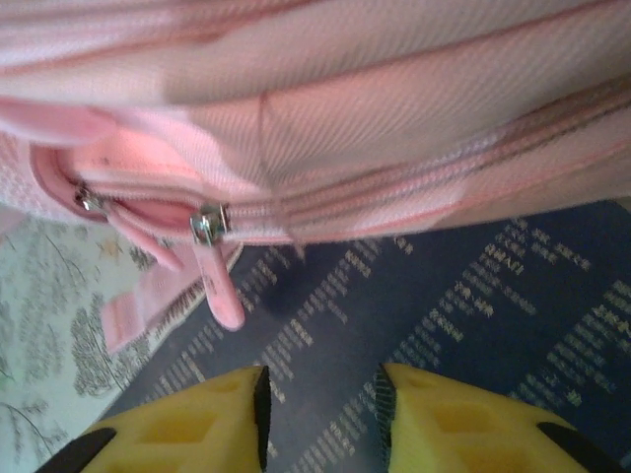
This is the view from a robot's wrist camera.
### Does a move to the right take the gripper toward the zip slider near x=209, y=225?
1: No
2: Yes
1: No

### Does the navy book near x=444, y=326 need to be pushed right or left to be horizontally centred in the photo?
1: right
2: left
2: left

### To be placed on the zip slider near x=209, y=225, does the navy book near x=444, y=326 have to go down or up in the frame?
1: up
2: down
1: up

